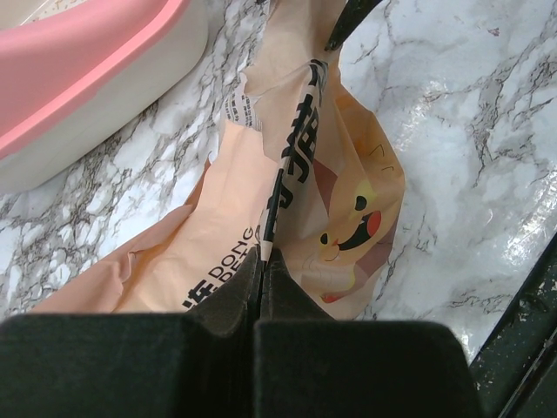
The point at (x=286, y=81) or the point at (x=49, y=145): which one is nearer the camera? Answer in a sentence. The point at (x=286, y=81) is closer.
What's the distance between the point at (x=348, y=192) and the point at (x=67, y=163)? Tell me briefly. Roughly 34.1 cm in a straight line.
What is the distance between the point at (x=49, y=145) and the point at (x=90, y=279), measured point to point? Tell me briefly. Just about 23.5 cm.
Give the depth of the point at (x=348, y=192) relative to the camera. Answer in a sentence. I'd say 16.4 cm.
